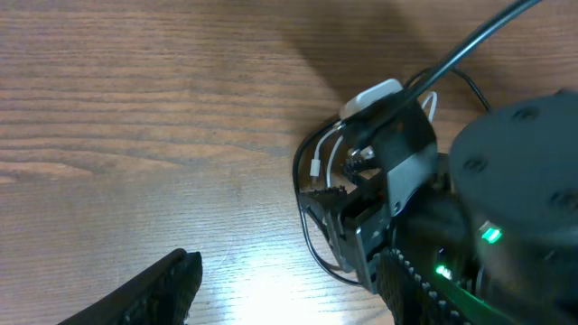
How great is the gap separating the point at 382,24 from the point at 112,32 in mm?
258

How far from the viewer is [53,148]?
25.4cm

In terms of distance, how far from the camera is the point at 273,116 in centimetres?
28.8

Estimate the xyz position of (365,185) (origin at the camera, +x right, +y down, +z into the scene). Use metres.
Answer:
(0.052, 0.016, 0.205)

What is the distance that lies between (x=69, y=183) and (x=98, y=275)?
8.9 cm

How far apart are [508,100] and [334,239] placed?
0.286 meters

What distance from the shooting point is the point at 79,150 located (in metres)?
0.258

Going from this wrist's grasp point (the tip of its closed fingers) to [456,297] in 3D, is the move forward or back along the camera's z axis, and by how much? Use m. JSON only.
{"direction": "back", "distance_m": 0.032}

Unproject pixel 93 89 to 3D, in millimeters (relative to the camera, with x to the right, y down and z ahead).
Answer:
(-175, -65, 257)

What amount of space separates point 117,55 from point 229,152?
0.130m

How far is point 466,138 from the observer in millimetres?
113

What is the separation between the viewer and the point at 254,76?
282mm

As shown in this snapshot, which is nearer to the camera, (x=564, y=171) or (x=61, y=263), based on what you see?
(x=564, y=171)

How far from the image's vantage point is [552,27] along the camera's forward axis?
34.1 centimetres

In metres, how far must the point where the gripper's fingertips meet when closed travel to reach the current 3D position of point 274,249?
0.210

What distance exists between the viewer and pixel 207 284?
28.8 centimetres

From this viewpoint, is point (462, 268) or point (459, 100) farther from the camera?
point (459, 100)

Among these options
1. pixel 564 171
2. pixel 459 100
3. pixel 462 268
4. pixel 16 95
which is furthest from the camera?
pixel 459 100

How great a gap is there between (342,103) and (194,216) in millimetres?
184

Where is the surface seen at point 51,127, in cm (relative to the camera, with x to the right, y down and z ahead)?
(-20.8, -3.1, 25.3)

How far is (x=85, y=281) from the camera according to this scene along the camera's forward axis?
0.875 feet

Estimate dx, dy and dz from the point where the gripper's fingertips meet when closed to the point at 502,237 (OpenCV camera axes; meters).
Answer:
(0.069, -0.010, -0.002)

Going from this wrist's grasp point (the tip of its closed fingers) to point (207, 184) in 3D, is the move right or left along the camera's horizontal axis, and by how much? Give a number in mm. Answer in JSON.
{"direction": "left", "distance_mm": 79}

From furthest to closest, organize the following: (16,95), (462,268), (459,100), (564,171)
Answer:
(459,100)
(16,95)
(462,268)
(564,171)

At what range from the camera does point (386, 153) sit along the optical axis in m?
0.169

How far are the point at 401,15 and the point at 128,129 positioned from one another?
29.3cm

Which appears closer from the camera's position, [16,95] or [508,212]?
[508,212]
